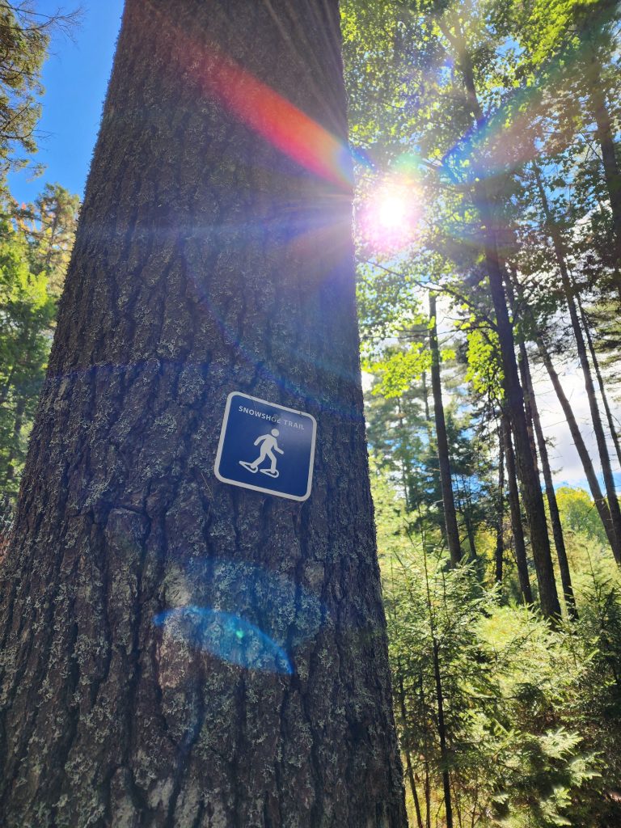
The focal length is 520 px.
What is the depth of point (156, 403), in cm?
55.4
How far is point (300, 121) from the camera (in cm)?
67.7
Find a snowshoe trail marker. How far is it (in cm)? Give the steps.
Position in the image: (266, 447)
Edge pixels: (225, 410), (310, 487)
Span in pixels = sqrt((310 - 225)**2 + (487 - 410)**2) = 115 px
Physical span ~ 12.5 cm
Distance = focal length * physical span / span in pixels = 520 * 12.5 / 115 = 56.5 cm
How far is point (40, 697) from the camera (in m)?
0.500
